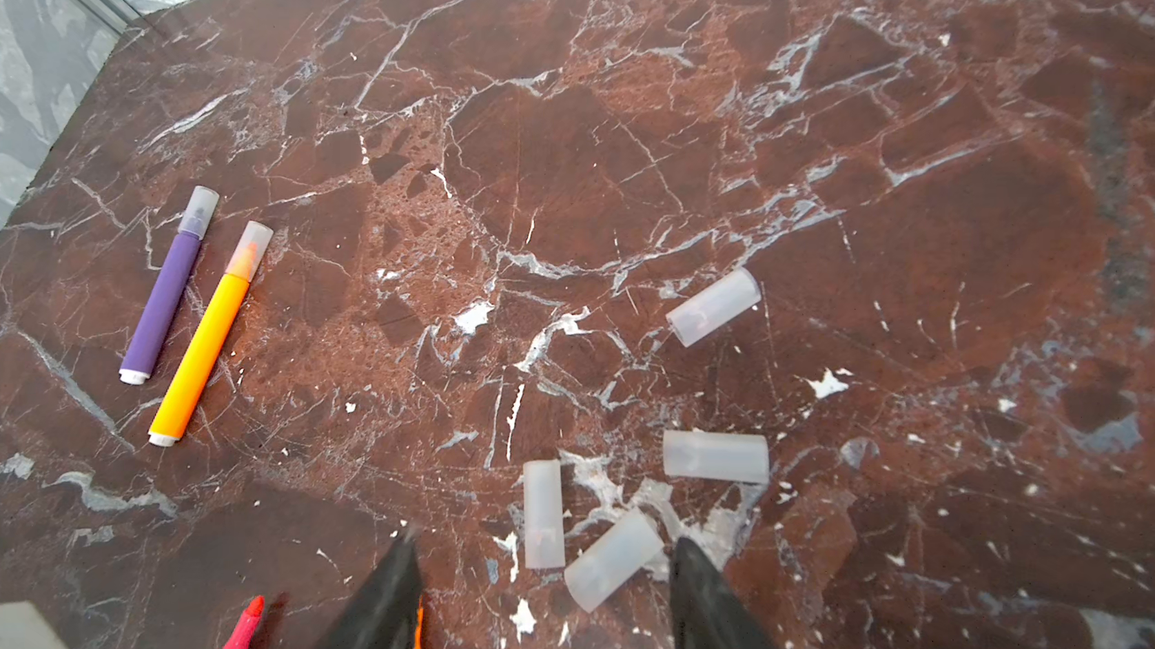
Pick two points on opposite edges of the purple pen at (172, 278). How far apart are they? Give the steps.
Actual span ≈ 13.6 cm
Edge pixels: (130, 384), (208, 189)
Span in the image = √((208 − 130)² + (384 − 189)²) = 210 px
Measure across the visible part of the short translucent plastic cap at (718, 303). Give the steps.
Actual span ≈ 3.7 cm
Edge pixels: (675, 331), (755, 280)
Span in the image = √((755 − 675)² + (331 − 280)²) = 95 px
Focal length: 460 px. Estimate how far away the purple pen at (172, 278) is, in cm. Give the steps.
Distance = focal length × actual span ÷ span in the image = 460 × 13.6 ÷ 210 = 29.8 cm
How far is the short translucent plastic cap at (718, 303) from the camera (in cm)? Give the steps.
Distance = focal length × actual span ÷ span in the image = 460 × 3.7 ÷ 95 = 17.9 cm
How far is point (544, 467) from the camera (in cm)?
18.8
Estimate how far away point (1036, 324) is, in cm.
16.2
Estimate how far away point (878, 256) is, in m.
0.19
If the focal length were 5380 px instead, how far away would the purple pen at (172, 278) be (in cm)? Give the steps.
Distance = focal length × actual span ÷ span in the image = 5380 × 13.6 ÷ 210 = 348.4 cm
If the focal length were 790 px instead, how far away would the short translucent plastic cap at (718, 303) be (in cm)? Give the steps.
Distance = focal length × actual span ÷ span in the image = 790 × 3.7 ÷ 95 = 30.8 cm
